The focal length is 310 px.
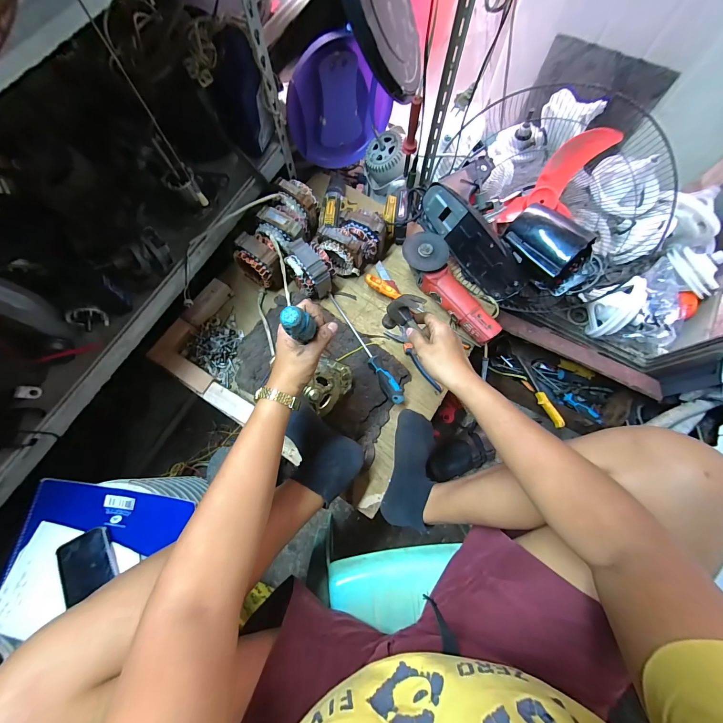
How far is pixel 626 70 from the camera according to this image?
658mm

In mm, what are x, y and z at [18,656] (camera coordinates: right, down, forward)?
(-281, 242, 251)

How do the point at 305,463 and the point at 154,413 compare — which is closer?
the point at 305,463

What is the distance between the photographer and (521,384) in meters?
0.924

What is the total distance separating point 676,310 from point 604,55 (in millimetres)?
603

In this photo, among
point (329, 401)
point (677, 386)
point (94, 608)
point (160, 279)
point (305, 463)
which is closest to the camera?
point (94, 608)

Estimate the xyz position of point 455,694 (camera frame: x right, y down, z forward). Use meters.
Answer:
(0.070, 0.246, 0.226)

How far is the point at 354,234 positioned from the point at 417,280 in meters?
0.173

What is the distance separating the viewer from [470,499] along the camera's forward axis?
0.461m

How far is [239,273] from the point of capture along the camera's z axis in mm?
753

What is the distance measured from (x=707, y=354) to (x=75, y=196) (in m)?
1.327

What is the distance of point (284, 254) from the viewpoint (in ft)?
2.230

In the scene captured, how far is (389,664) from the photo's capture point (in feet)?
0.897

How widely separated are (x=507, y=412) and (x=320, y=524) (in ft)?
2.418

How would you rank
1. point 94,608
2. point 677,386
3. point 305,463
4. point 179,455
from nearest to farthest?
point 94,608, point 305,463, point 677,386, point 179,455

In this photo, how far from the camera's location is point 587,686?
0.323 meters

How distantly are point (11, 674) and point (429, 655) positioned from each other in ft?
1.108

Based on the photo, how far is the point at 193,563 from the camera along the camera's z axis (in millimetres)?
269

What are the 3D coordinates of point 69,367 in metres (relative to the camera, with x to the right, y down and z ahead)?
(-0.580, 0.012, 0.609)

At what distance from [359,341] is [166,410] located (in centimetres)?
65.2

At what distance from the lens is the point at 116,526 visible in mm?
568

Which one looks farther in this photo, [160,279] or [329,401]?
[160,279]

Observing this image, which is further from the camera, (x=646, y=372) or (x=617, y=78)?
(x=646, y=372)
